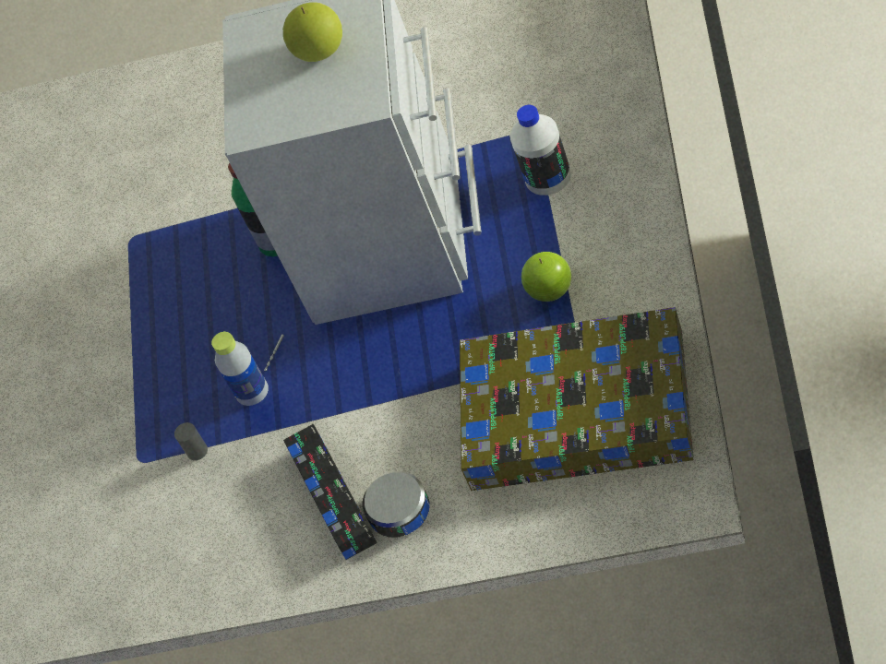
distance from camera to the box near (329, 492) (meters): 2.72
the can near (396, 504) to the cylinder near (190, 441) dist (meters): 0.32
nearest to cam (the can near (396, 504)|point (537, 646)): can near (396, 504)
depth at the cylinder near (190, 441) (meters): 2.82
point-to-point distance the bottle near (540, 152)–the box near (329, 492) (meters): 0.57
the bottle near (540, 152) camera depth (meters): 2.89
